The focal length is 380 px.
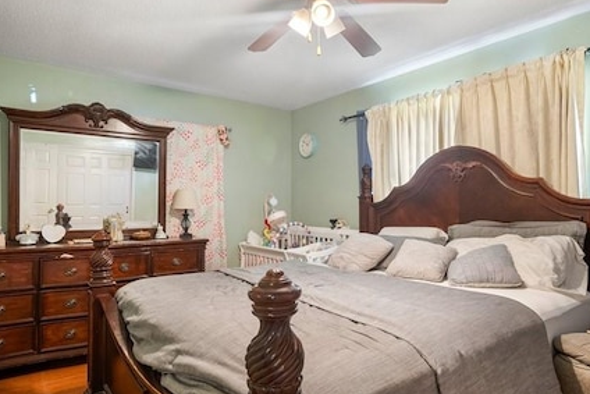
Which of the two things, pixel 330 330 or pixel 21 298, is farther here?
pixel 21 298

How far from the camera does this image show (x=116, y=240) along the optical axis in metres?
3.55

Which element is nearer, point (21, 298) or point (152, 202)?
point (21, 298)

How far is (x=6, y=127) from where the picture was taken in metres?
3.49

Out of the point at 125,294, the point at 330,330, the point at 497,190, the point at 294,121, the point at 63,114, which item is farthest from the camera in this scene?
the point at 294,121

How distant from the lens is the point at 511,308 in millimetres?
1535

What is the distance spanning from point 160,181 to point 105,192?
1.61 ft

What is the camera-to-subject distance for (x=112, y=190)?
382 cm

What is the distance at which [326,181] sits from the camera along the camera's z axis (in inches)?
174

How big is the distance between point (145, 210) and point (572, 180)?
3.64 metres

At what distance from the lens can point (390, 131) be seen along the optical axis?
11.5 ft

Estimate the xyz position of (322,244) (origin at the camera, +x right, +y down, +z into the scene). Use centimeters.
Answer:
(29, 48, 382)

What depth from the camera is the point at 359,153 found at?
12.8 ft

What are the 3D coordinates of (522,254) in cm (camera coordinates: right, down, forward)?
(130, 33, 203)

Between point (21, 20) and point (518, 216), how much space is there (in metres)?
3.60

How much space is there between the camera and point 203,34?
2.90m

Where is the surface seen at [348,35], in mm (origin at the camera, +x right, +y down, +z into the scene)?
(323, -935, 2219)

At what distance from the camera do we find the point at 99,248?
7.44ft

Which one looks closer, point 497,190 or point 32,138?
point 497,190

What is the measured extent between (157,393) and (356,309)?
765 mm

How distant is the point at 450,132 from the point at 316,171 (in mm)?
1885

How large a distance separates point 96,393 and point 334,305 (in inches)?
60.4

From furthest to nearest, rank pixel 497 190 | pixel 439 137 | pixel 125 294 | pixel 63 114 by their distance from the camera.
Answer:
pixel 63 114 → pixel 439 137 → pixel 497 190 → pixel 125 294
